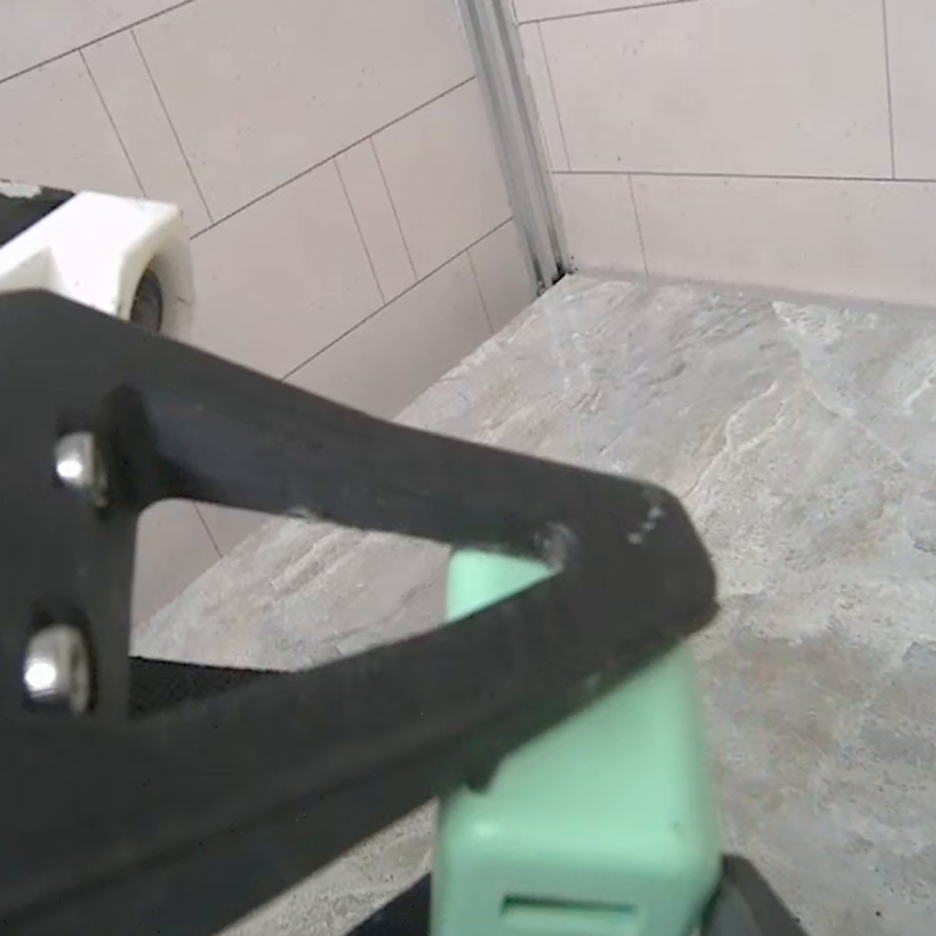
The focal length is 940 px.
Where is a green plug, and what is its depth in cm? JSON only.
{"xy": [574, 879], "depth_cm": 8.8}
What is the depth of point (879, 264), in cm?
64.1
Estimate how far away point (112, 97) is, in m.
0.594
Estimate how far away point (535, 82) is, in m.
0.774
